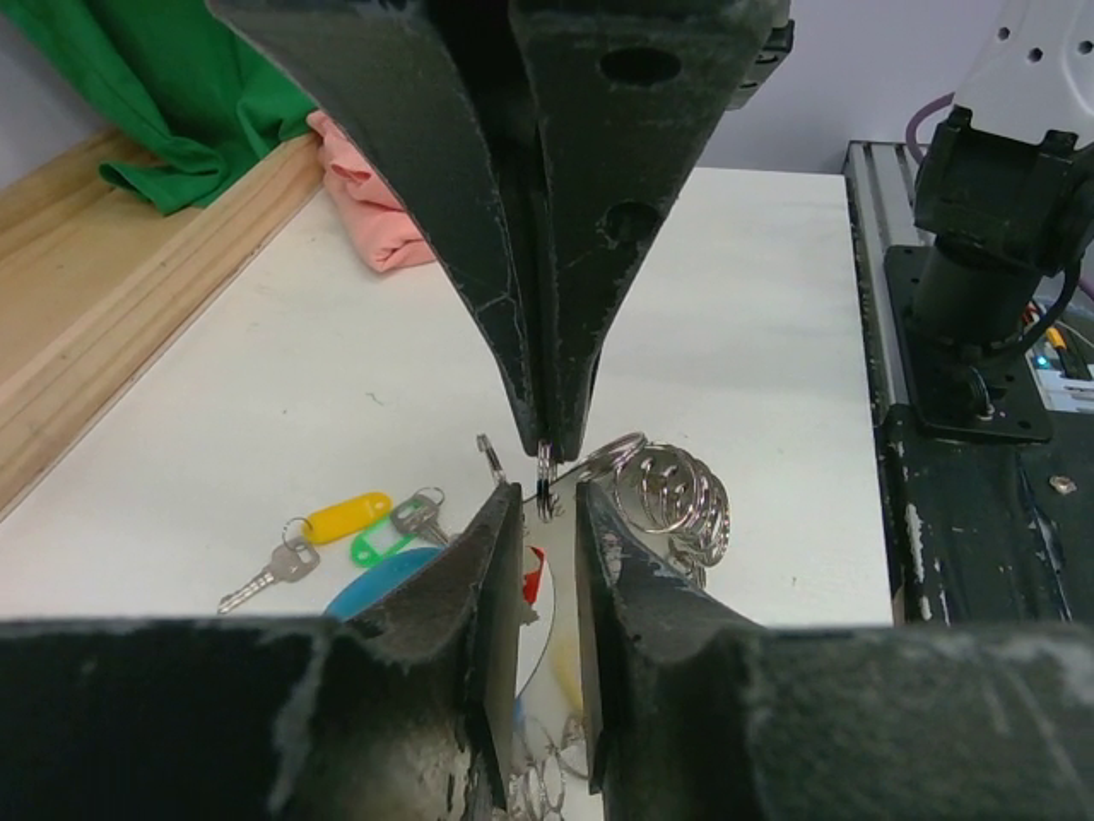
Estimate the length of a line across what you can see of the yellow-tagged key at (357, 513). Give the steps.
Actual span ≈ 4.9 cm
Endpoints: (303, 534), (391, 500)
Apparent span = √((391 - 303)² + (534 - 500)²) = 94 px
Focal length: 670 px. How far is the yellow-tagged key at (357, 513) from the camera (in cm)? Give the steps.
Depth = focal length × actual span / apparent span = 670 × 4.9 / 94 = 34.9 cm
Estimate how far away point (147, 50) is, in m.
0.587
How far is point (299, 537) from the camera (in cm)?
35.4
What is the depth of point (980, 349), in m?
0.404
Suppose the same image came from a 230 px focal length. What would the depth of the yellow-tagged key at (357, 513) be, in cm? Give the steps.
Depth = focal length × actual span / apparent span = 230 × 4.9 / 94 = 12.0 cm
